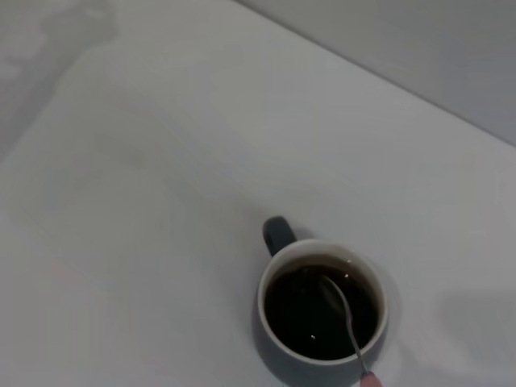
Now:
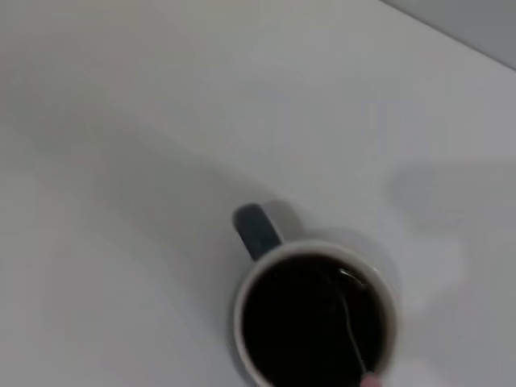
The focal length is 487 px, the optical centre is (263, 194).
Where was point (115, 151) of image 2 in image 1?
[176, 183]
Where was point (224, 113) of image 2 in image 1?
[263, 159]
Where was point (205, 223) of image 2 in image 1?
[240, 241]
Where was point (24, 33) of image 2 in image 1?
[117, 95]
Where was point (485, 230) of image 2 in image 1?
[473, 264]
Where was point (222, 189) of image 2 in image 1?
[256, 216]
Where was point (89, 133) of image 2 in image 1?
[158, 168]
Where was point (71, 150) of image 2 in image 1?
[142, 180]
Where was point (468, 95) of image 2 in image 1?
[462, 157]
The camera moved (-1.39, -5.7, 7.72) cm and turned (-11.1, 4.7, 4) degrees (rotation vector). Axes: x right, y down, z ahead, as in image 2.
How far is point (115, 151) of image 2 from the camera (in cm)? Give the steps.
Match in image 1: (176, 183)
Lens distortion: small
Corrected for the turn = (176, 183) rotated by (11.1, -4.7, -4) degrees = (128, 94)
Shift in y = 94 − 151 = -57 px
Pixels from centre = 94 − 194 = -100 px
Depth = (focal length × move down − pixels from centre × move ahead) / shift = (487 × (-5.7) − (-100) × 7.72) / (-57) = (-2775.9 − (-772)) / (-57) = -2003.9 / (-57) = 35.2 cm
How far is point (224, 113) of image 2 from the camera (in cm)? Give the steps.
Match in image 1: (263, 159)
Lens distortion: small
Corrected for the turn = (263, 159) rotated by (11.1, -4.7, -4) degrees = (216, 63)
Shift in y = 63 − 113 = -50 px
Pixels from centre = 63 − 194 = -131 px
Depth = (focal length × move down − pixels from centre × move ahead) / shift = (487 × (-5.7) − (-131) × 7.72) / (-50) = (-2775.9 − (-1011.32)) / (-50) = -1764.58 / (-50) = 35.3 cm
